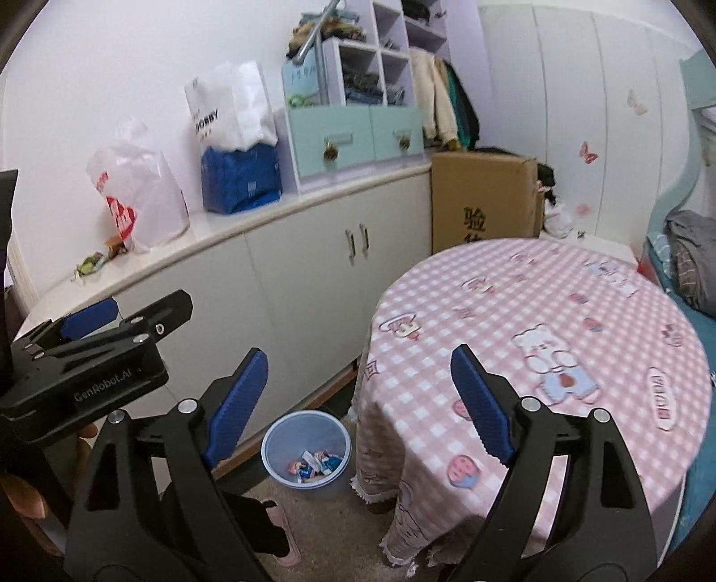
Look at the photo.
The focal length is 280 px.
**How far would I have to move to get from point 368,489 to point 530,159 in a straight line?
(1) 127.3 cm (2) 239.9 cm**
1

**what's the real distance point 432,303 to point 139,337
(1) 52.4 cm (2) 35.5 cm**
2

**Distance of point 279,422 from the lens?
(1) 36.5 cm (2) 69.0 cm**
2

